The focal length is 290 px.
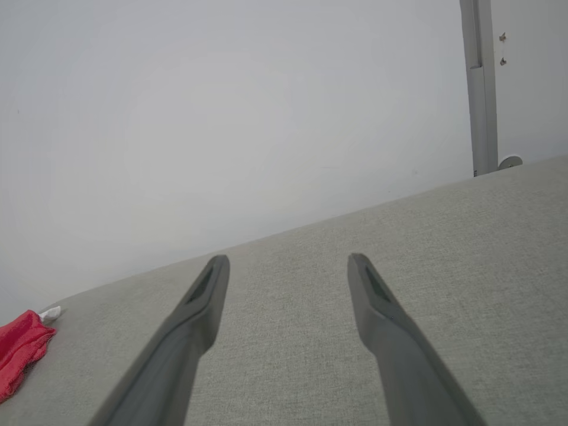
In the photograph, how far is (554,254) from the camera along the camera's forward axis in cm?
24.2

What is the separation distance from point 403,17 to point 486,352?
0.50m

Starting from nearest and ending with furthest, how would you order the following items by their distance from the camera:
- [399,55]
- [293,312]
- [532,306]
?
[532,306] → [293,312] → [399,55]

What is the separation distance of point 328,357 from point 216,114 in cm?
46.7

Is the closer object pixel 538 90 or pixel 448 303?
pixel 448 303

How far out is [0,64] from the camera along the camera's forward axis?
20.20 inches

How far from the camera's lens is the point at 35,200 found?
0.66m

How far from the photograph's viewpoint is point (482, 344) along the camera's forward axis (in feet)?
0.68

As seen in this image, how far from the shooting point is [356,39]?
1.596 ft

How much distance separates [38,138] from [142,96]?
25.4cm

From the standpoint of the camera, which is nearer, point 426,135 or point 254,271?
point 254,271

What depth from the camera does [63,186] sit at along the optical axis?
2.094ft

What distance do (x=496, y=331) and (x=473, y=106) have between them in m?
0.47

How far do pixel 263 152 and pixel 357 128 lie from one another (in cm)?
18.7

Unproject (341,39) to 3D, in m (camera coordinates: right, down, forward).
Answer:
(0.097, -0.294, 0.487)

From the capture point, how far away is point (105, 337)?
1.362 ft

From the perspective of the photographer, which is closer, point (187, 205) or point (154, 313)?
point (154, 313)

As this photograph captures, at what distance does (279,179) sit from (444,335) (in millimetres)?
442

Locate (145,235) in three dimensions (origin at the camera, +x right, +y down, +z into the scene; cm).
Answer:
(-33.1, 5.3, 69.5)

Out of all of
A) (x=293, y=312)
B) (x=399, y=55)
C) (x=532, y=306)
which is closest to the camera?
(x=532, y=306)

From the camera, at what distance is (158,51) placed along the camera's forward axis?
50.7cm

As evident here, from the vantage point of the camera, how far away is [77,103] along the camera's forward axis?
0.55 meters

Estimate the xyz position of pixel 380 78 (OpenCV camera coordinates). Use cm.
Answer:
(17.0, -23.8, 51.3)
